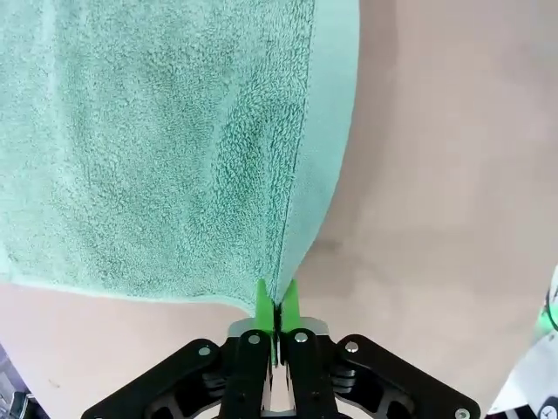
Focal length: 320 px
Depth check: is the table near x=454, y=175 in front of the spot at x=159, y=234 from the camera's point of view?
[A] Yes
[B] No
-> [A] Yes
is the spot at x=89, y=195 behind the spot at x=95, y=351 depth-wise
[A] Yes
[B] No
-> [B] No
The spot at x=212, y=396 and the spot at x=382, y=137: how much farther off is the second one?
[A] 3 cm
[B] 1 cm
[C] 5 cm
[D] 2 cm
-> [C] 5 cm
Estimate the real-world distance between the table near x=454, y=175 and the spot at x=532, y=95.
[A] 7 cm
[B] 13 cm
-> [A] 7 cm
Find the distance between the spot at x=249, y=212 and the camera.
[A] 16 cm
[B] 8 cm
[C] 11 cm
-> [A] 16 cm
